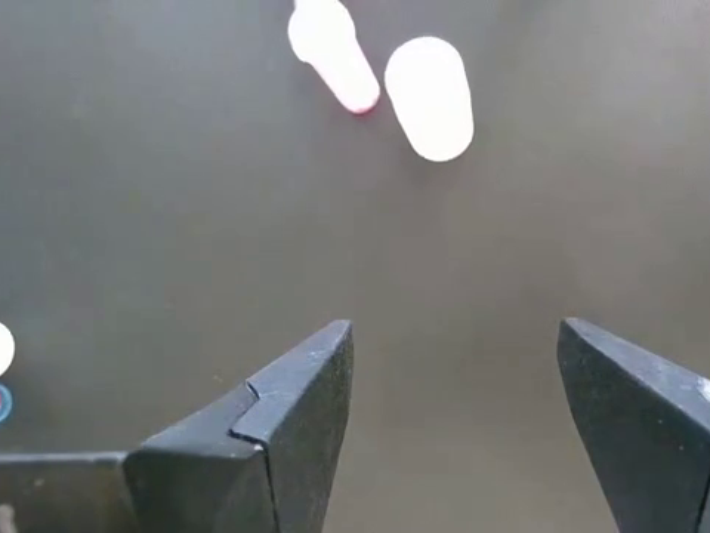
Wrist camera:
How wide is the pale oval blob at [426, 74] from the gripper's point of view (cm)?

About 3.3 cm.

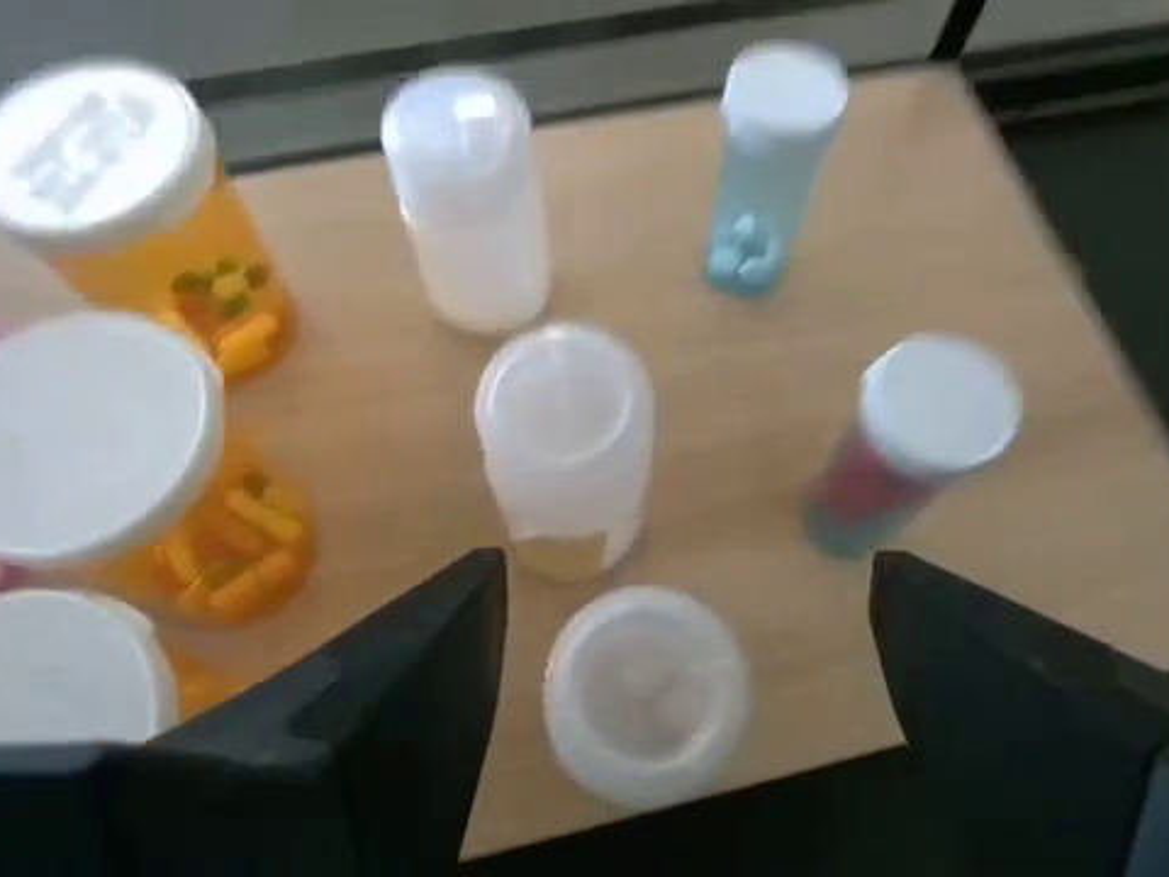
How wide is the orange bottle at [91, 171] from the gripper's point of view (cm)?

About 4.4 cm.

